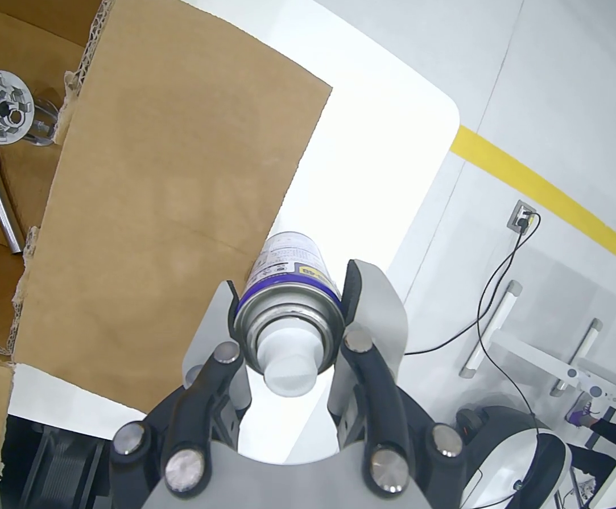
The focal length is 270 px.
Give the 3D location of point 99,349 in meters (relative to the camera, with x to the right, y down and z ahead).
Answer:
(-0.139, 0.064, 0.173)

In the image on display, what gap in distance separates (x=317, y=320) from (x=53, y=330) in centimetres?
18.3

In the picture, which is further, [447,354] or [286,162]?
[447,354]

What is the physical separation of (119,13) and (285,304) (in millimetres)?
181

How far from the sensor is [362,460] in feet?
0.20

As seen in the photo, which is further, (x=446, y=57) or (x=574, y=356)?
(x=574, y=356)

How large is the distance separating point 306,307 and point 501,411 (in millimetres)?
1668

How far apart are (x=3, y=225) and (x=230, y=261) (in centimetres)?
28.3

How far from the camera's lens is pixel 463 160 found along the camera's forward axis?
104.3 centimetres

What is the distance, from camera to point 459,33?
99.4 centimetres

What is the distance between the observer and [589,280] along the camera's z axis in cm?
138.5

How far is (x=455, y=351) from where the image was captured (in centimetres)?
119.4

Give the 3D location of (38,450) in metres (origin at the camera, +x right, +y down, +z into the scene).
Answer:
(-0.677, 0.491, 0.602)

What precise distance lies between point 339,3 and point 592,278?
1.74 meters

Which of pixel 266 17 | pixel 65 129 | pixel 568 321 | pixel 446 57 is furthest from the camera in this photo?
pixel 568 321

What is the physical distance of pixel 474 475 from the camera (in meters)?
1.09

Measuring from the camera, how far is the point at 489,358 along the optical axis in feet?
3.99

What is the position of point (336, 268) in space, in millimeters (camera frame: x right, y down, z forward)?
(36, 24, 373)

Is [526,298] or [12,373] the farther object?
[526,298]

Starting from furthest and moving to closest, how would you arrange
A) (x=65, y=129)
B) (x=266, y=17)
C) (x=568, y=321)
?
(x=568, y=321)
(x=266, y=17)
(x=65, y=129)

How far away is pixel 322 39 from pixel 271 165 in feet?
0.79

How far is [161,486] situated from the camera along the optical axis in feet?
0.18

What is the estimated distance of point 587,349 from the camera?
1435 mm
